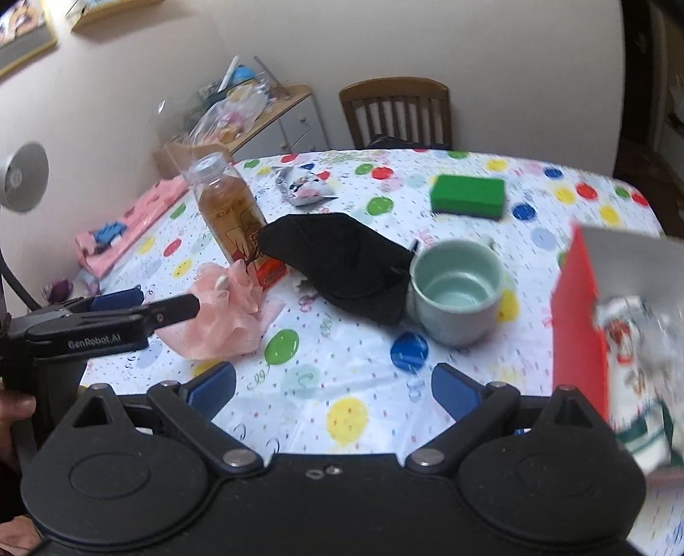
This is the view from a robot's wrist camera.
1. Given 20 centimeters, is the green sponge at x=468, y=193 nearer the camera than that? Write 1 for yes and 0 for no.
0
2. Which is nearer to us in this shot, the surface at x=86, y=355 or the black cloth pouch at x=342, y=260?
The surface at x=86, y=355 is closer to the camera.
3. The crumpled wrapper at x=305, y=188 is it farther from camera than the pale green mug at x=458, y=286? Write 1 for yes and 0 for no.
1
